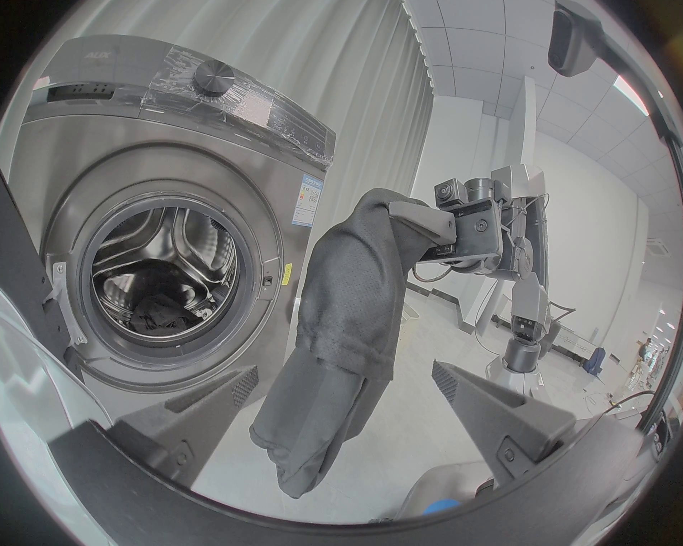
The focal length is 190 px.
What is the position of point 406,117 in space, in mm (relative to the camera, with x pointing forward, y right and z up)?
(1454, 647, 1546)

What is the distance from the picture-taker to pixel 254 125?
0.23m

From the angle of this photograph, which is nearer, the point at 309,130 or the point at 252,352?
the point at 309,130

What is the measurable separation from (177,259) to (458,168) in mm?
2991

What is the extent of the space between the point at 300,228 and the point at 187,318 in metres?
0.42

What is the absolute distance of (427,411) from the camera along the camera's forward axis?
0.66m

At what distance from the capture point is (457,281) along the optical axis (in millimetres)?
2377

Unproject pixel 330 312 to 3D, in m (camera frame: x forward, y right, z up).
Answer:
(0.099, -0.006, -0.021)

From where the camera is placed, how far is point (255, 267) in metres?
0.37

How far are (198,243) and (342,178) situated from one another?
3.037 ft

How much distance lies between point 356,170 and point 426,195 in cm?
159.9

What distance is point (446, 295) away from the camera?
2.49 meters

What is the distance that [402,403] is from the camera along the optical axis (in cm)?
68.8

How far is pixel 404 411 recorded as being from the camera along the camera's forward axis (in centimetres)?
64.6

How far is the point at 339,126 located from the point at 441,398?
1.54 meters

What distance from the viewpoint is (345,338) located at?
9.2 cm

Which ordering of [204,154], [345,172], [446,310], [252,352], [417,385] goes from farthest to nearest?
1. [446,310]
2. [345,172]
3. [417,385]
4. [252,352]
5. [204,154]

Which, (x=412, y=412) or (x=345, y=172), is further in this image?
(x=345, y=172)

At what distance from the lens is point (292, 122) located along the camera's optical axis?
279mm

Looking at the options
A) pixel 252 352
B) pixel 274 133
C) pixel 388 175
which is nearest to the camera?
pixel 274 133

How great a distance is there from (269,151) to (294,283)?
308 mm

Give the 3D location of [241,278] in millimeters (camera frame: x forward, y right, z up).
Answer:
(377, -217, -12)
